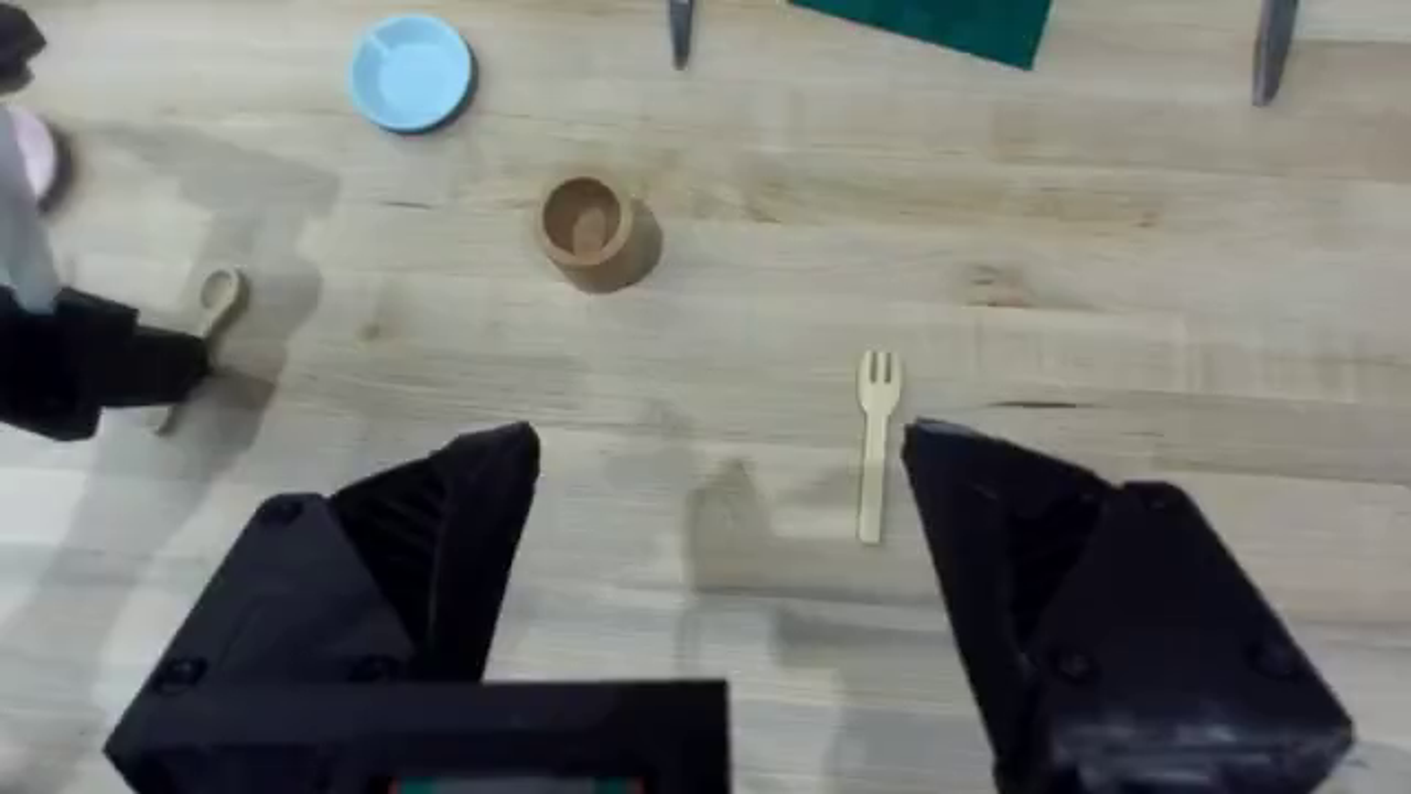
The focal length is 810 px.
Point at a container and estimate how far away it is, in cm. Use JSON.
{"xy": [589, 232], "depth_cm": 47.4}
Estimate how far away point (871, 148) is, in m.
0.503
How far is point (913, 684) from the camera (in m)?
0.455
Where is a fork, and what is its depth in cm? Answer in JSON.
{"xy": [874, 442], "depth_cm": 47.4}
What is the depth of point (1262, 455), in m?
0.465
